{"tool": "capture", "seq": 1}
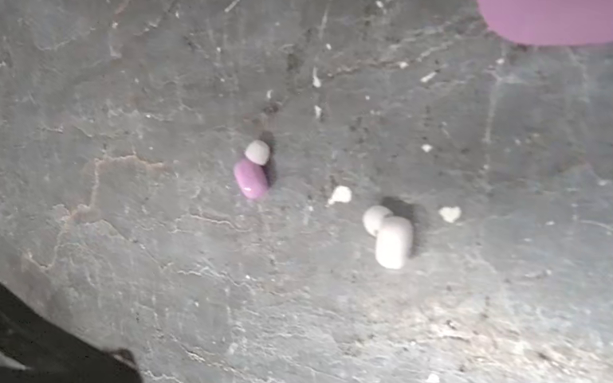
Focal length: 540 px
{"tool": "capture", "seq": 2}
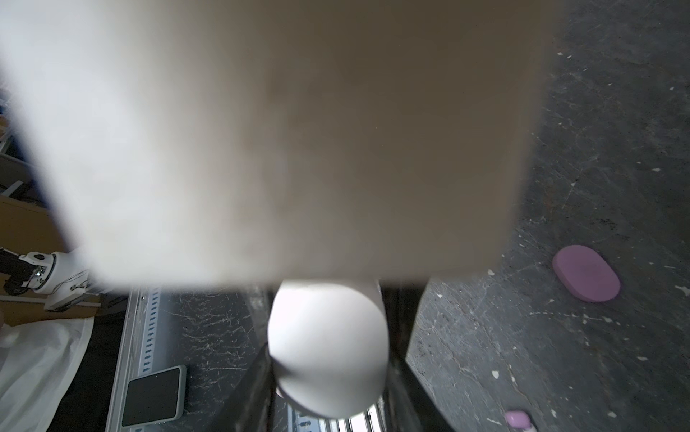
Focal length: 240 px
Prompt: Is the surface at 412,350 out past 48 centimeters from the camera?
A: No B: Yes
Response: A

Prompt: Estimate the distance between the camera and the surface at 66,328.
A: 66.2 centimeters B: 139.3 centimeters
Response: A

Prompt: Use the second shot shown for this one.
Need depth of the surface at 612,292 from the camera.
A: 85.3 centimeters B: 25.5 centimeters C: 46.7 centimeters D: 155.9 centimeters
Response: B

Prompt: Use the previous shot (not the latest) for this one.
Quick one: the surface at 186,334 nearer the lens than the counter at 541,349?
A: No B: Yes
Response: A

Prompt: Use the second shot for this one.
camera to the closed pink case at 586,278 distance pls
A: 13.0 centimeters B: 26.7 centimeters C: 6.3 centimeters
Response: B

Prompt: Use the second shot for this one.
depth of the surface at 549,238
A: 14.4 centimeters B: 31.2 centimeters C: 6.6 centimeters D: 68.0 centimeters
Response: B

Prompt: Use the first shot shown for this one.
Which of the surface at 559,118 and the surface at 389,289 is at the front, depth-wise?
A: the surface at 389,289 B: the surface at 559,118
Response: B

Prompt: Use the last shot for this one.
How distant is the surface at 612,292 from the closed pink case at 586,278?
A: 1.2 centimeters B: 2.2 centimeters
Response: B

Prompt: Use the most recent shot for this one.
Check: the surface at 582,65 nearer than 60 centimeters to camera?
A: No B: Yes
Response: B

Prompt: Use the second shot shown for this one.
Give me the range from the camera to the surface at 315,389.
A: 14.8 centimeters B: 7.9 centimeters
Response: B

